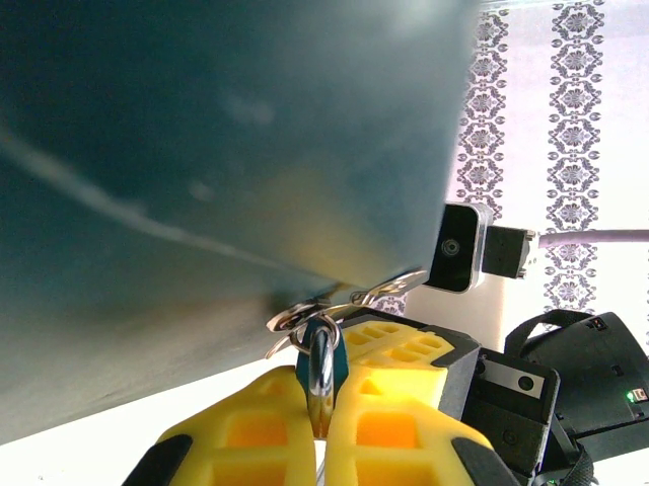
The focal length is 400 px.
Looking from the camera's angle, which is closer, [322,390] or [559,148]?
[322,390]

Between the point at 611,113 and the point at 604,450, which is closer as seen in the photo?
the point at 604,450

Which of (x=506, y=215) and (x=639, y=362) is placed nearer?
(x=639, y=362)

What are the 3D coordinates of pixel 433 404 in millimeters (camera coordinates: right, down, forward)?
(37, 51, 128)

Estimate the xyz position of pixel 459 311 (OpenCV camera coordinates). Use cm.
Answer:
(7.2, 3.3, 20.2)

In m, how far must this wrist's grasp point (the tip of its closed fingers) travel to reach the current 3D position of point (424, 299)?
0.128

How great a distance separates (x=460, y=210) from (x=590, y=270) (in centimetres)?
54.1

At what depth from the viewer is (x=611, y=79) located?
603 mm

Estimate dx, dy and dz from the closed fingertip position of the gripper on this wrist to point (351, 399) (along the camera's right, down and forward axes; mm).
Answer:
(6, -5, -17)

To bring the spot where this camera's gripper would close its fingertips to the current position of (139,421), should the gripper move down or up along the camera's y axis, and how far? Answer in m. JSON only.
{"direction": "down", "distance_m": 0.050}

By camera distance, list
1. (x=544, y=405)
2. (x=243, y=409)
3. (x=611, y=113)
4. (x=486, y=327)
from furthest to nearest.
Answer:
1. (x=611, y=113)
2. (x=486, y=327)
3. (x=544, y=405)
4. (x=243, y=409)

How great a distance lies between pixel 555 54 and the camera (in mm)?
626

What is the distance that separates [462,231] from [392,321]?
0.176ft

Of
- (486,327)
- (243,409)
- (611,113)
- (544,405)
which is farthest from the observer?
(611,113)

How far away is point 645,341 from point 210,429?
2.354ft

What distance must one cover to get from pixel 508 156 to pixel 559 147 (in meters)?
0.074

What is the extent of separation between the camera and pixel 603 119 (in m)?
0.603

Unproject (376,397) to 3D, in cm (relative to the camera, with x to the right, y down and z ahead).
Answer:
(1.2, 3.0, 7.8)

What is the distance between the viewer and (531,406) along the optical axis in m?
0.167

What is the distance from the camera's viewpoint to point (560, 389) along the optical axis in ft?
0.702

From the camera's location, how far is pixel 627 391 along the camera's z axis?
0.660 ft

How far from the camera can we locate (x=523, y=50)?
0.640 meters

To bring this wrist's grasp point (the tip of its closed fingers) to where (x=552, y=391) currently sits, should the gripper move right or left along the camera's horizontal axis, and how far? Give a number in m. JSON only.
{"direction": "right", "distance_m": 0.097}

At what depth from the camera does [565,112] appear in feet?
2.029

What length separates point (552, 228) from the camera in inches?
24.21

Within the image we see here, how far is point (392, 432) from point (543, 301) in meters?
0.635
